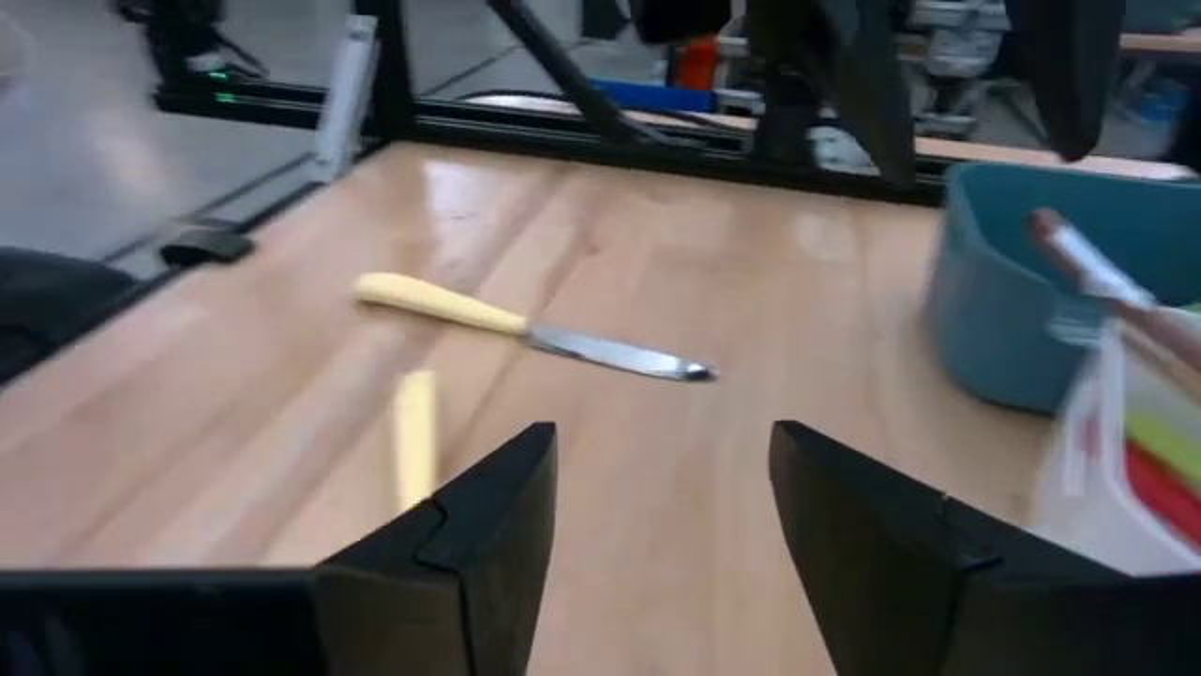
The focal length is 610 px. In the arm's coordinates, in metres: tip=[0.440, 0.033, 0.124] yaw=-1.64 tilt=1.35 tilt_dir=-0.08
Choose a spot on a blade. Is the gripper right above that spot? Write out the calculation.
Blade: at (610, 353)
Where the gripper would land: below the image
Gap right in the image: about -0.002 m
Gap up in the image: about 0.186 m
Image right, in the arm's axes = (cos(yaw), sin(yaw)) = (cos(-1.64), sin(-1.64)) = (-0.069, -0.998)
Image up, in the arm's axes = (-sin(yaw), cos(yaw)) = (0.998, -0.069)
Move = gap right * image right + gap up * image up = -0.002 * (-0.069, -0.998) + 0.186 * (0.998, -0.069) = (0.186, -0.011) m
New position = tip + move = (0.440, 0.033) + (0.186, -0.011) = (0.626, 0.022) m
Length of the move = sqrt(0.186^2 + (-0.011)^2) = 0.186 m
Lined up (within 0.02 m)? 0.186 >= 0.02, so no
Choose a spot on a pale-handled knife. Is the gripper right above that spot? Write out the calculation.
Pale-handled knife: at (395, 290)
Where the gripper would land: below the image
Gap right in the image: about -0.127 m
Gap up in the image: about 0.227 m
Image right, in the arm's axes = (cos(yaw), sin(yaw)) = (cos(-1.64), sin(-1.64)) = (-0.069, -0.998)
Image up, in the arm's axes = (-sin(yaw), cos(yaw)) = (0.998, -0.069)
Move = gap right * image right + gap up * image up = -0.127 * (-0.069, -0.998) + 0.227 * (0.998, -0.069) = (0.235, 0.111) m
New position = tip + move = (0.440, 0.033) + (0.235, 0.111) = (0.675, 0.144) m
Length of the move = sqrt(0.235^2 + 0.111^2) = 0.260 m
Lined up (within 0.02 m)? 0.260 >= 0.02, so no
